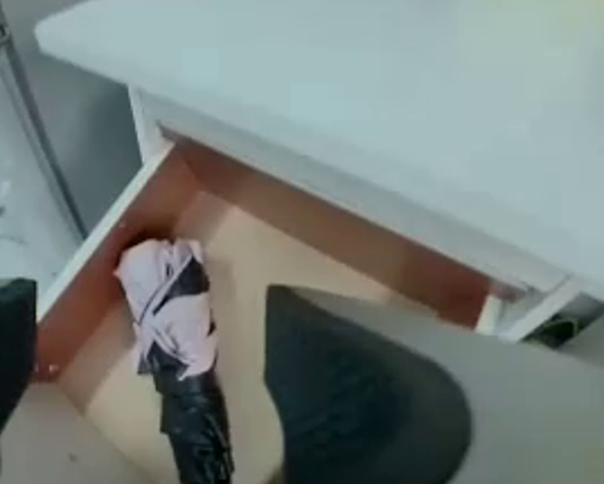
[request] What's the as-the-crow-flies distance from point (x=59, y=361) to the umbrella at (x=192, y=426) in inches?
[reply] 5.6 inches
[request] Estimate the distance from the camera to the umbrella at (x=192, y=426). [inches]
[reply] 10.8 inches
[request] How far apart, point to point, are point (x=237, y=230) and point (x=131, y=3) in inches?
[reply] 9.8 inches
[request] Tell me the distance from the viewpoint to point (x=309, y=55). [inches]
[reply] 5.8 inches
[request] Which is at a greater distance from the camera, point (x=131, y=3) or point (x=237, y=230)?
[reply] point (x=237, y=230)
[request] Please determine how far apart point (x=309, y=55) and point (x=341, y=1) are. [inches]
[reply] 3.5 inches
